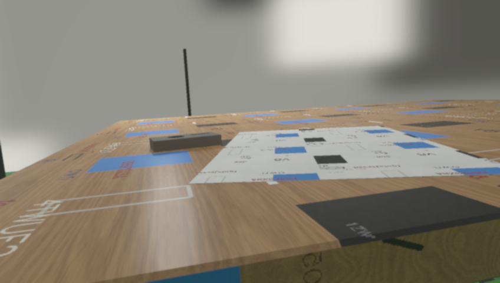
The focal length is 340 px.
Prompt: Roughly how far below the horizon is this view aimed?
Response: 8 degrees

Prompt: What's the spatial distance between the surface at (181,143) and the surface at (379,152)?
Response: 20.5 cm

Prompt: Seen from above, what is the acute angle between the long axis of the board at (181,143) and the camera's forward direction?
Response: 68 degrees

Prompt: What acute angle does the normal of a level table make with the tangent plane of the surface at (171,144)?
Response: 0 degrees

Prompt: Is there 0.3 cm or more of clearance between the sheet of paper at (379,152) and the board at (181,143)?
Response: yes

